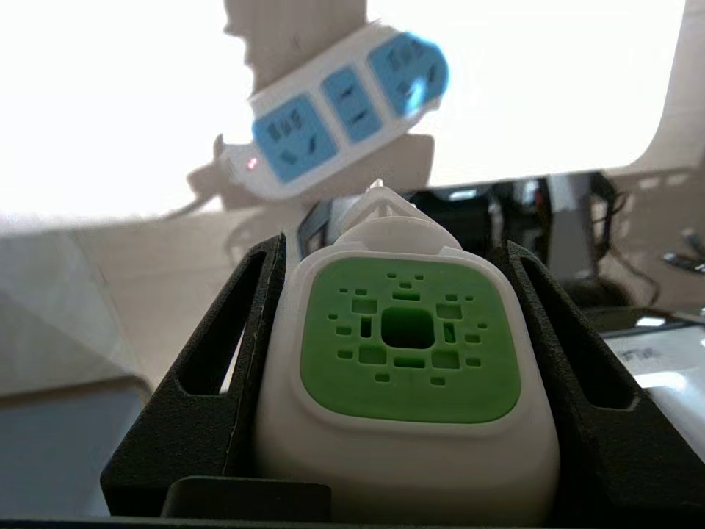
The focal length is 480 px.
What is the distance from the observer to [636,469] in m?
0.06

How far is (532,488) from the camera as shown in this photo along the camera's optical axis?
0.07m

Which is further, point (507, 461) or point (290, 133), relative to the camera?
point (290, 133)

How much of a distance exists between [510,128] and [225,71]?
169mm

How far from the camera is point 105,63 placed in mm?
248

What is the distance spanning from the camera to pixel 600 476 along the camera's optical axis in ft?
0.20

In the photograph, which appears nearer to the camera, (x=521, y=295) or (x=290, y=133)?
(x=521, y=295)

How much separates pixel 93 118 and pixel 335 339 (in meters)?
0.25

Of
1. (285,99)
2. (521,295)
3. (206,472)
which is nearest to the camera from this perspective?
(206,472)

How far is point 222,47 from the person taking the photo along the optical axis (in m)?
0.25

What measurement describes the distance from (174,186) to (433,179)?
0.516 ft

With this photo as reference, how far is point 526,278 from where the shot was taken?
99 mm

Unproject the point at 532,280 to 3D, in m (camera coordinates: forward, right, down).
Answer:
(0.104, 0.039, 0.003)

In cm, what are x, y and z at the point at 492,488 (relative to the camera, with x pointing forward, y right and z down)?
(6.5, 1.9, 3.1)

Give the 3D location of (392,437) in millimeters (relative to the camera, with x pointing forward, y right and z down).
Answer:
(66, 6, 24)

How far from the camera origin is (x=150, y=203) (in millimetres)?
283

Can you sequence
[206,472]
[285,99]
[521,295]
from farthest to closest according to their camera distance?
[285,99] → [521,295] → [206,472]

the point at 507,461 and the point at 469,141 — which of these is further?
the point at 469,141

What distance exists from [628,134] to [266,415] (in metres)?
0.31

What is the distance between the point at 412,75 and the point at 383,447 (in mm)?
218

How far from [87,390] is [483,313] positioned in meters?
1.43

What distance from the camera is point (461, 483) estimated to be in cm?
6.5

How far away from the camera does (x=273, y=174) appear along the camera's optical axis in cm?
25.6
